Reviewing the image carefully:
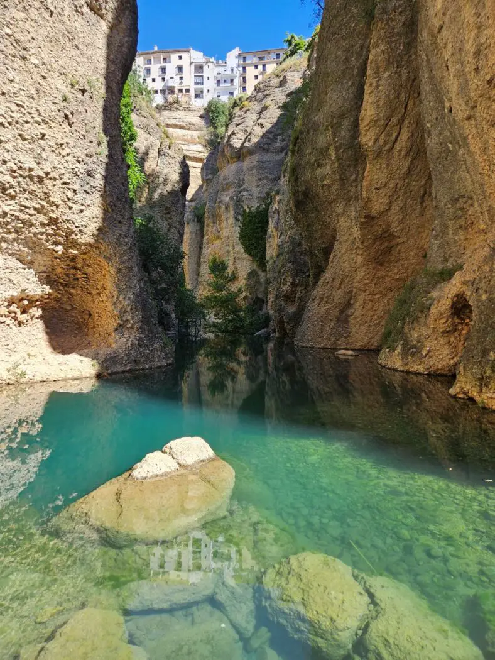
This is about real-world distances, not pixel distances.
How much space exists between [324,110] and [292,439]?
42.6ft

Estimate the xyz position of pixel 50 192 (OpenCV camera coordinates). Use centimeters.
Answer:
(-473, -331, 1029)

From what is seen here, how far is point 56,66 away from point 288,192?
14.5m

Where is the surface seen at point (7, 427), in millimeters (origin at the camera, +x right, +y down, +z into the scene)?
(-3611, 1462, 6453)

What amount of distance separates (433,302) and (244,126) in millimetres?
28733

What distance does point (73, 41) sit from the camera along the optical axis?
36.4 ft

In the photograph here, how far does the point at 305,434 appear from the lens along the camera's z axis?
19.8 ft

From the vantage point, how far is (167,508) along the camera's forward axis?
382cm

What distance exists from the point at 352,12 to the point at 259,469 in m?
14.6

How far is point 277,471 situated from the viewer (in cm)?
475

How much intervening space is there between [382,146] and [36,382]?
1142 centimetres

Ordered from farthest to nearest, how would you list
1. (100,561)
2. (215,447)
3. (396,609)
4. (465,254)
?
(465,254) > (215,447) > (100,561) > (396,609)

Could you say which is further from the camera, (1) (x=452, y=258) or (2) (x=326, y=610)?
(1) (x=452, y=258)

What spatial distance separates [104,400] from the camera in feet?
27.9

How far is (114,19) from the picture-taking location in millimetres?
12648

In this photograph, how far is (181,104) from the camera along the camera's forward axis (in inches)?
1908

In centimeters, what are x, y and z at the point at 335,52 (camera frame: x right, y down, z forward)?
(288, -912, 1408)

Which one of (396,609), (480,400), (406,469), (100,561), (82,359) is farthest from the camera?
(82,359)

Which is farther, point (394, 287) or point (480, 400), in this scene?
point (394, 287)

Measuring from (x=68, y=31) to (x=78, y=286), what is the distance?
6499mm

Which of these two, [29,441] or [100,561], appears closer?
[100,561]

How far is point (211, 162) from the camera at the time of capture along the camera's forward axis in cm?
4000

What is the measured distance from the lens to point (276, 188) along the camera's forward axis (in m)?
25.8
